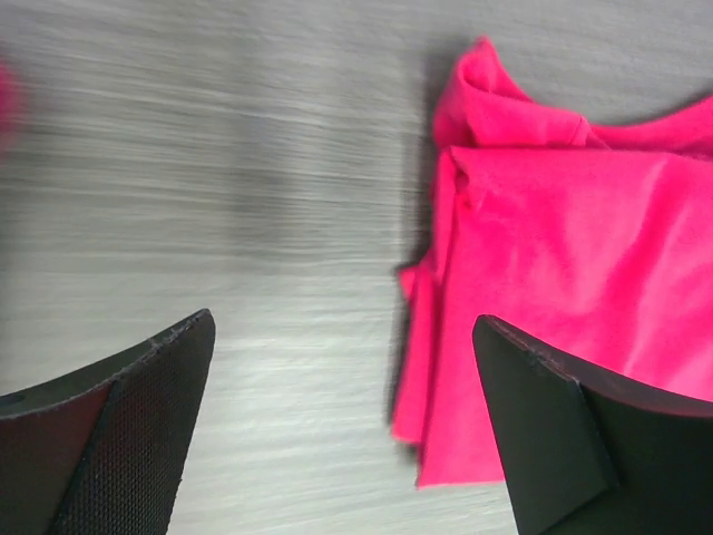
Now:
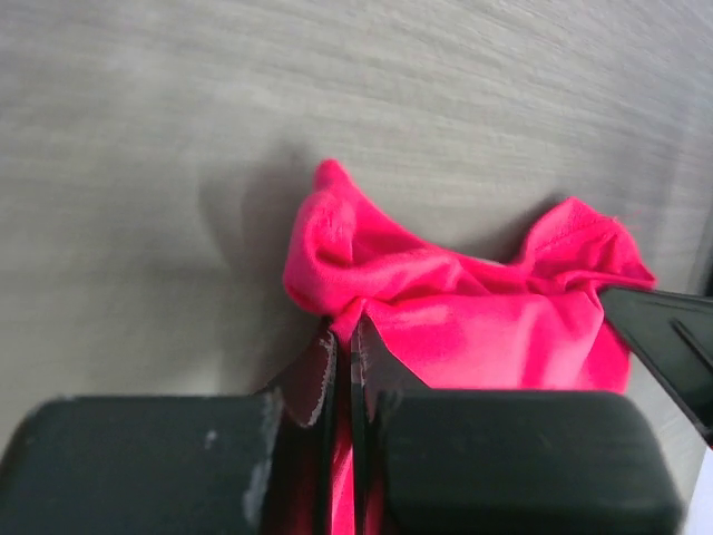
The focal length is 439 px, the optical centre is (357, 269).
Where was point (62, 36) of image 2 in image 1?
[317, 51]
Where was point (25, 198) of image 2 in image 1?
[293, 137]
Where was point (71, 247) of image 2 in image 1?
[312, 166]
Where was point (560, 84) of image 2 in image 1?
[679, 48]
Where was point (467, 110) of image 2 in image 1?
[577, 78]
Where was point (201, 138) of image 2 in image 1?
[382, 104]
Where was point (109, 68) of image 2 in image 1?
[337, 65]
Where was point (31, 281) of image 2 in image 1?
[292, 183]
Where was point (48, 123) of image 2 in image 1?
[307, 97]
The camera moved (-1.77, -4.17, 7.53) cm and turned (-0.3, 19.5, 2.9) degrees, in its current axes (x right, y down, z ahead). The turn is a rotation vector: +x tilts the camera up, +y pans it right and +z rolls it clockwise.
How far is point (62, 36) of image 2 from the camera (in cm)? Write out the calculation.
Same point in image 1: (317, 51)
Lens distortion: small
Without the rotation = (317, 51) rotated by (0.3, -19.5, -2.9) degrees = (142, 32)
Disparity in x = 142 - 62 = 80 px
Pixels from centre = 142 - 357 = -215 px
Depth = (focal length * move right - pixels from centre * move ahead) / disparity = (439 * (-1.77) - (-215) * 7.53) / 80 = (-777.03 - (-1618.95)) / 80 = 841.92 / 80 = 10.5 cm
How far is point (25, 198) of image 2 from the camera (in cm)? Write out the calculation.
Same point in image 1: (293, 137)
Lens distortion: small
Without the rotation = (293, 137) rotated by (0.3, -19.5, -2.9) degrees = (117, 126)
Disparity in x = 117 - 25 = 92 px
Pixels from centre = 117 - 357 = -240 px
Depth = (focal length * move right - pixels from centre * move ahead) / disparity = (439 * (-1.77) - (-240) * 7.53) / 92 = (-777.03 - (-1807.2)) / 92 = 1030.17 / 92 = 11.2 cm
